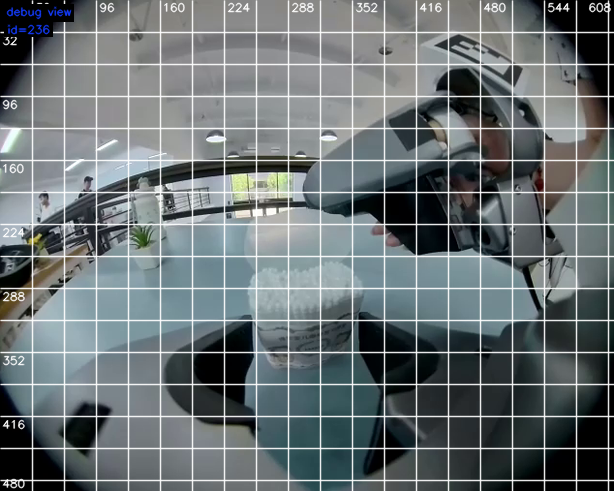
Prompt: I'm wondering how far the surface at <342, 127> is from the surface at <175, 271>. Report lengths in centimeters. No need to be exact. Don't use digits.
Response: Six hundred seventy-four centimetres

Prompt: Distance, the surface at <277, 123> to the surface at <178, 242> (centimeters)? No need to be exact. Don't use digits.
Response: Six hundred nine centimetres

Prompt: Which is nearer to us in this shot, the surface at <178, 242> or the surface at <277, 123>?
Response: The surface at <178, 242>

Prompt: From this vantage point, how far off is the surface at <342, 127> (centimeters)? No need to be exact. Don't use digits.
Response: Four hundred seventy-six centimetres

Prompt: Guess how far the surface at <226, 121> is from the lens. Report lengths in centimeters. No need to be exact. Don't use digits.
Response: Three hundred seventy-three centimetres

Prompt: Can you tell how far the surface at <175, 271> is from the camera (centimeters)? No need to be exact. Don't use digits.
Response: Twenty-one centimetres

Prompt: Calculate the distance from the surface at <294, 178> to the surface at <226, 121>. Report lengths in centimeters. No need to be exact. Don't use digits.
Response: Three hundred fifty-one centimetres

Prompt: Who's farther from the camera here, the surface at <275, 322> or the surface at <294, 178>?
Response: The surface at <294, 178>

